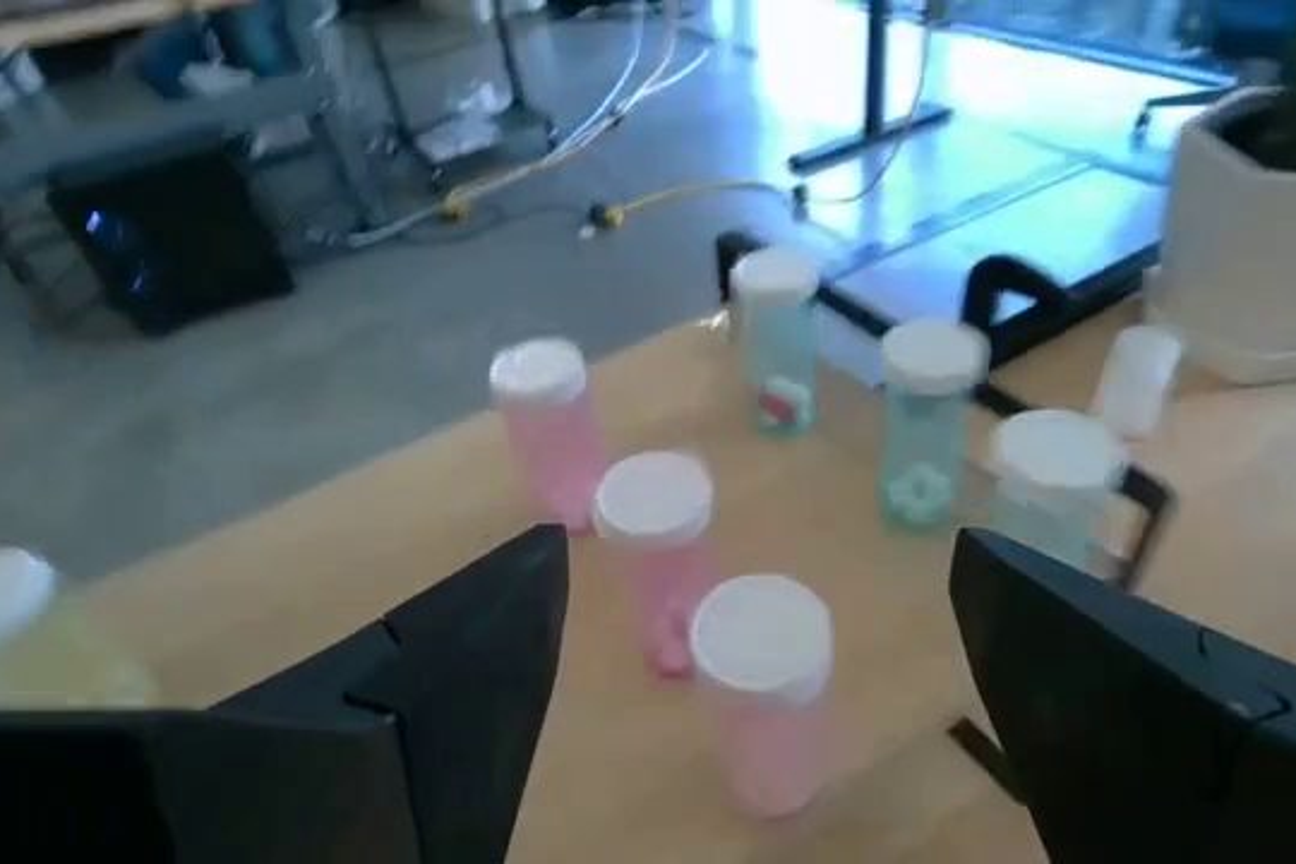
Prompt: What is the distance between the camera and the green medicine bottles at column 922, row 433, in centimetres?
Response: About 21.7 cm

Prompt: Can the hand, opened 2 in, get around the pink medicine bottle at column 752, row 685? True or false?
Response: True

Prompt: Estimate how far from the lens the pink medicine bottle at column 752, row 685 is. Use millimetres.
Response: About 139 mm

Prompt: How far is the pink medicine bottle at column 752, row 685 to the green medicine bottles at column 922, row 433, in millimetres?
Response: About 105 mm

